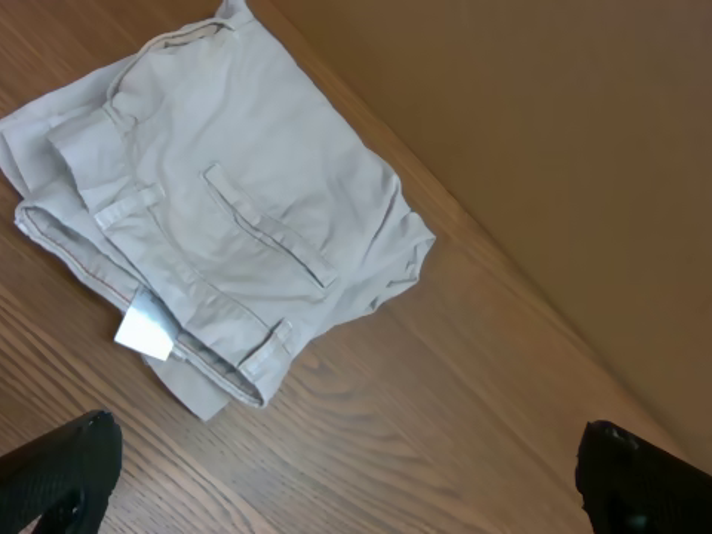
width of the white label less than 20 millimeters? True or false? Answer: False.
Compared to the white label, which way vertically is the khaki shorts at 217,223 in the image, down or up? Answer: Up.
